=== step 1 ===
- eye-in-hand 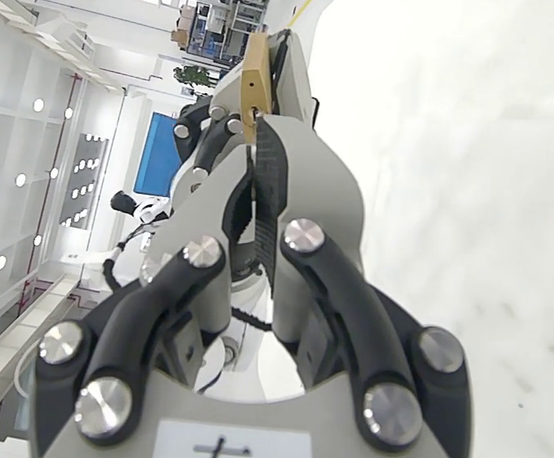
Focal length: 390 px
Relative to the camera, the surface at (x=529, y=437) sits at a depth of 26cm.
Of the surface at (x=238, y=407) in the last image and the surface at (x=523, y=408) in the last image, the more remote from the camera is the surface at (x=523, y=408) in the last image.
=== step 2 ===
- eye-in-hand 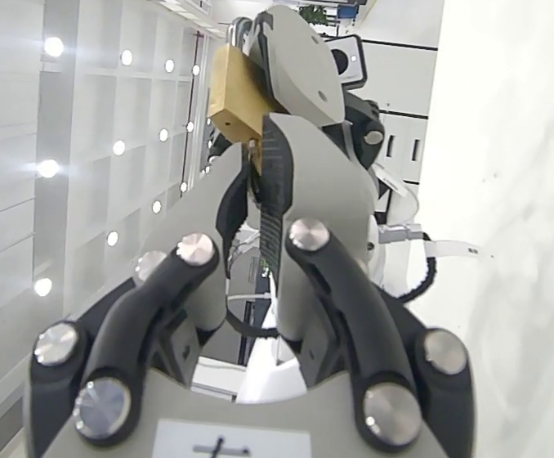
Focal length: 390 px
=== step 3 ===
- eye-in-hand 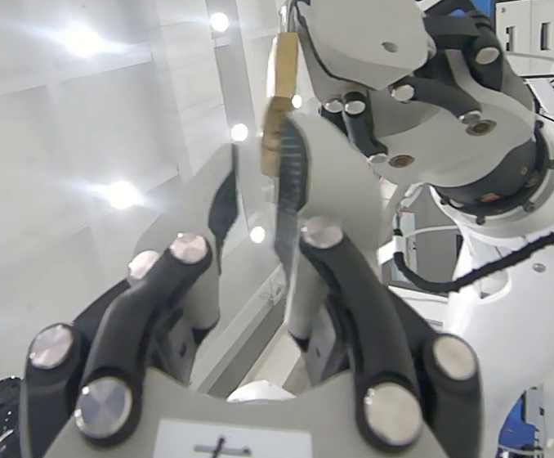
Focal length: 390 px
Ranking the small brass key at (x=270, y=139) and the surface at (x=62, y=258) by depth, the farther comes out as the surface at (x=62, y=258).
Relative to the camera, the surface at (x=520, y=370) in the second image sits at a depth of 34cm.
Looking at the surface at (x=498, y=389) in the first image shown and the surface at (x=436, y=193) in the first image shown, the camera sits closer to the surface at (x=498, y=389) in the first image shown.
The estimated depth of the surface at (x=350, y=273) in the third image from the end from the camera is 10cm.
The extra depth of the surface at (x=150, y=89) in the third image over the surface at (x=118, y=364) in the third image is 337cm.
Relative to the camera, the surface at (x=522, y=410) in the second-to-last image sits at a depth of 34cm.
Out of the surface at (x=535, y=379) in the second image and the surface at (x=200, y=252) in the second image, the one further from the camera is the surface at (x=535, y=379) in the second image.
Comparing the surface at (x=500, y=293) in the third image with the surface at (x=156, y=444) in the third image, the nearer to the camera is the surface at (x=156, y=444) in the third image.
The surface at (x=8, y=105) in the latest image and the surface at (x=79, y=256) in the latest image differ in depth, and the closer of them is the surface at (x=8, y=105) in the latest image.
